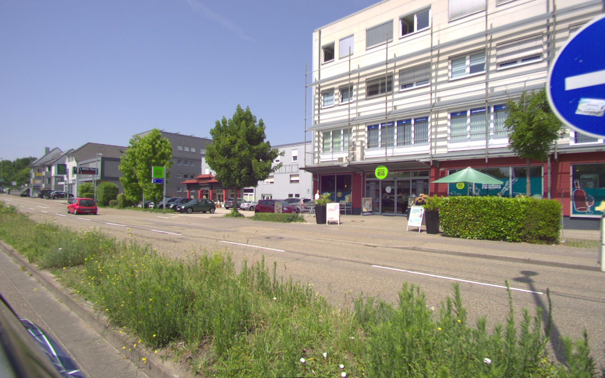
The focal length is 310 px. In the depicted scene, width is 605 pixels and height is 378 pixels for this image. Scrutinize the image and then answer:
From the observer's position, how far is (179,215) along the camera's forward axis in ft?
91.9

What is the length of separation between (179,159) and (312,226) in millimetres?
55331

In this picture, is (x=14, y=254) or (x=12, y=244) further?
(x=12, y=244)

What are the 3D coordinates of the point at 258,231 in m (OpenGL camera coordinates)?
(-1.91, -2.08, -15.44)

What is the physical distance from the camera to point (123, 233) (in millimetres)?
13683

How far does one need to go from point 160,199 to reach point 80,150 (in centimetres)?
5462

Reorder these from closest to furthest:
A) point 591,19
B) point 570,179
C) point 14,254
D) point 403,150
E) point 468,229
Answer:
point 591,19
point 14,254
point 468,229
point 570,179
point 403,150

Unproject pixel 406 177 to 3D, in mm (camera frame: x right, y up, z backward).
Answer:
(6832, 628, -19852)

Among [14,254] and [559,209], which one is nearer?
[14,254]

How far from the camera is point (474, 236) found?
1154 centimetres

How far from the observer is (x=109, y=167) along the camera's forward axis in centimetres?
5357

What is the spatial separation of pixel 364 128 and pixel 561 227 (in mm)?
13289

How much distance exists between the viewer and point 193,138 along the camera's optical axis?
226 feet

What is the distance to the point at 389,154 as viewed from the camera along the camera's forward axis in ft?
67.5

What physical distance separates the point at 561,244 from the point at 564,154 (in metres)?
6.82

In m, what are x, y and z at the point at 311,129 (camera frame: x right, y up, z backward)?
(1.05, 4.25, -23.61)

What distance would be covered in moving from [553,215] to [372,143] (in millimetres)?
12700

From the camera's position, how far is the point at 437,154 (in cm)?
1850

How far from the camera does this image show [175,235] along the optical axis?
13380mm

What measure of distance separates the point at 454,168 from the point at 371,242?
933 centimetres

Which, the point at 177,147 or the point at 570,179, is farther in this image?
the point at 177,147

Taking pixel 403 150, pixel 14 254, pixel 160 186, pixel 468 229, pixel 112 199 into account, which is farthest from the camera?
pixel 112 199

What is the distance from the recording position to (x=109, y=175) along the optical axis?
53.6 metres
